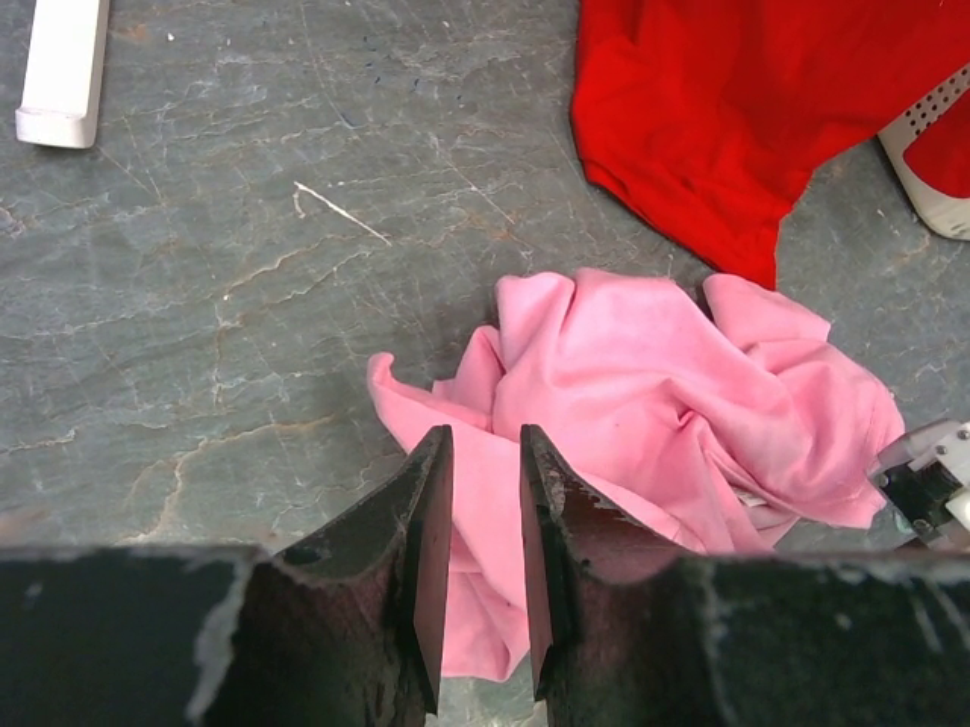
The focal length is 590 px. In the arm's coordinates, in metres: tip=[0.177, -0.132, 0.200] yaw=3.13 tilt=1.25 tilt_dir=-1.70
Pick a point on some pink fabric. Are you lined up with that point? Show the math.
Pink fabric: pixel (682, 412)
Spot straight below the gripper: (370, 514)
Error right in the image ~ 0.162 m
Error up in the image ~ 0.055 m
Image right, in the arm's axes = (cos(yaw), sin(yaw)) = (cos(3.13), sin(3.13)) = (-1.000, 0.012)
Image up, in the arm's axes = (-sin(yaw), cos(yaw)) = (-0.012, -1.000)
Move = error right * image right + error up * image up = 0.162 * (-1.000, 0.012) + 0.055 * (-0.012, -1.000) = (-0.163, -0.053) m
New position = tip + move = (0.177, -0.132) + (-0.163, -0.053) = (0.014, -0.185) m
Length of the move = sqrt((-0.163)**2 + (-0.053)**2) = 0.171 m
Lined up (within 0.02 m)? 0.171 >= 0.02, so no
